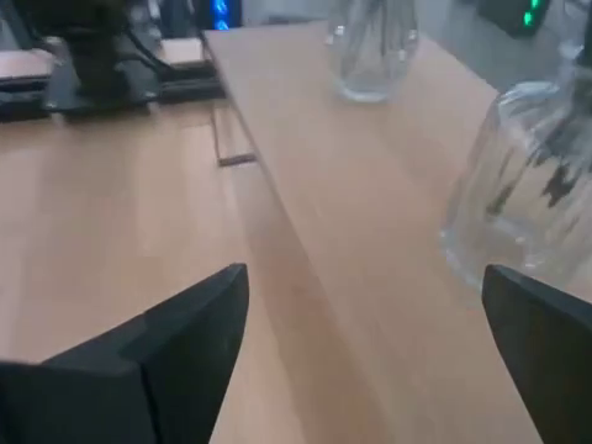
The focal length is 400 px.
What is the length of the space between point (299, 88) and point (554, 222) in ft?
0.611

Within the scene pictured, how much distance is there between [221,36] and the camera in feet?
1.095

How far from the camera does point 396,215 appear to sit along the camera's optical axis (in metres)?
0.194

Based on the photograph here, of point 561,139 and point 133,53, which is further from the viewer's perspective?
point 133,53

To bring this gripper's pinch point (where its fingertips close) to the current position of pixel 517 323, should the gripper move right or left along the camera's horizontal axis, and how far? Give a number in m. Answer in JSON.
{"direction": "right", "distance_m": 0.031}

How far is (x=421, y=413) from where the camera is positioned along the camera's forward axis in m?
0.132

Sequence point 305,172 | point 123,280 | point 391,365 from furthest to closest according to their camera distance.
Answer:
point 123,280, point 305,172, point 391,365

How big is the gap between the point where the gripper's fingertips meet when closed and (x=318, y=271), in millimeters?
65

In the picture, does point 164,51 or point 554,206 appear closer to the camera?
point 554,206

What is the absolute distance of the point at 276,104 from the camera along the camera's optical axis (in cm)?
26.0

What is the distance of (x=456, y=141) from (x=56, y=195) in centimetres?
37.6

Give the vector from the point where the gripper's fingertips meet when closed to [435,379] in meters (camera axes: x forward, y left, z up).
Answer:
(0.032, -0.031, -0.039)

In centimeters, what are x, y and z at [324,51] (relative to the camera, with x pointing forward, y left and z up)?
(31.3, -2.3, 13.5)

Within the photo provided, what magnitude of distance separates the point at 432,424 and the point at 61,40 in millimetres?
523

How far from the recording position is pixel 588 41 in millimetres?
115

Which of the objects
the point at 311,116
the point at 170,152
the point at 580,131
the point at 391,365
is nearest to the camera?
the point at 580,131

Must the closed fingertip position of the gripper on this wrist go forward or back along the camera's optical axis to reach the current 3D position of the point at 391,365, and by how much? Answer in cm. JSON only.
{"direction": "forward", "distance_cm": 3.6}

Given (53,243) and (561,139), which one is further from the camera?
(53,243)

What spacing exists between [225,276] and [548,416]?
0.076 meters

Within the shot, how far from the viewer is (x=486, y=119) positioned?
14.8 centimetres

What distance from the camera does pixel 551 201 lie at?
0.138 metres

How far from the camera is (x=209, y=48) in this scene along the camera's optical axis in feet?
1.076

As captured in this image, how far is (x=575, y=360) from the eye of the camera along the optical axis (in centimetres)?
7.0

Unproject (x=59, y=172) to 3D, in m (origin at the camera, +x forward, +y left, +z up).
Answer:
(0.433, 0.244, 0.052)

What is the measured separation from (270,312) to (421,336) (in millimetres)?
189

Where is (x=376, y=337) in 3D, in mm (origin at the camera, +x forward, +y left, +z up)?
(151, -31, -44)

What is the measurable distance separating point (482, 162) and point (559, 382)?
96mm
